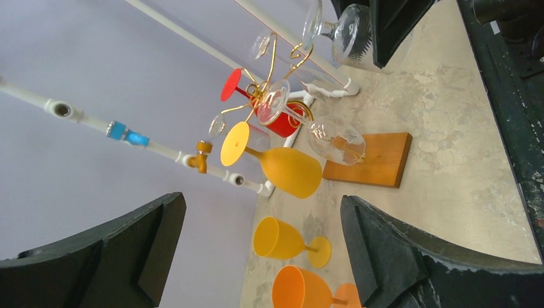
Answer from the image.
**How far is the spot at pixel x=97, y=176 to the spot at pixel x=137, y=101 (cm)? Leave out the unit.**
24.3

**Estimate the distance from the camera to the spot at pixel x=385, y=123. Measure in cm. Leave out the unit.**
65.4

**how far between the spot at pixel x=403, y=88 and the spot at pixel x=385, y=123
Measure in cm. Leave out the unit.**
9.3

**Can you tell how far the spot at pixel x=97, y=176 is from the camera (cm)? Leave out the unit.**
68.5

